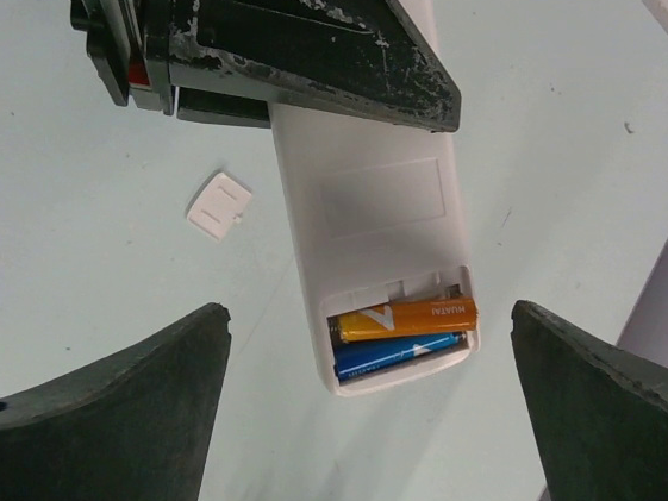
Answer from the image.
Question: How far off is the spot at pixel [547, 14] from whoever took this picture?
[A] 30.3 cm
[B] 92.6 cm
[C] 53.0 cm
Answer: C

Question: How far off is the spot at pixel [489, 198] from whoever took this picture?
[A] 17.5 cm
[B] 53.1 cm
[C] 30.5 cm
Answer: B

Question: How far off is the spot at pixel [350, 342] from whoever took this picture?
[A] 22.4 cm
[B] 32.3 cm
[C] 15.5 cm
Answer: C

